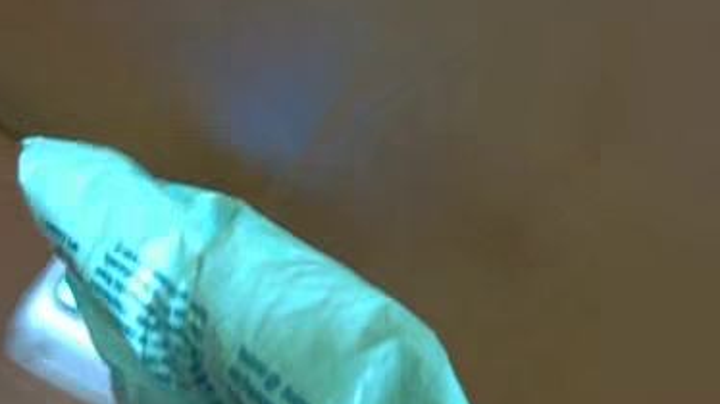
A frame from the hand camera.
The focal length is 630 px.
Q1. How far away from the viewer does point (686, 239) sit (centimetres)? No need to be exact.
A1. approximately 34 cm

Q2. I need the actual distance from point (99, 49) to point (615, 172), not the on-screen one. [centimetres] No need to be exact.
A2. approximately 33 cm

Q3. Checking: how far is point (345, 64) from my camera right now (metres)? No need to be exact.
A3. approximately 0.35 m

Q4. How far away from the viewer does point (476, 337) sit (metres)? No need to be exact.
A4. approximately 0.46 m

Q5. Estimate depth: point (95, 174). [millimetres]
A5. approximately 108 mm

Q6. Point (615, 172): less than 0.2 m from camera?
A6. no

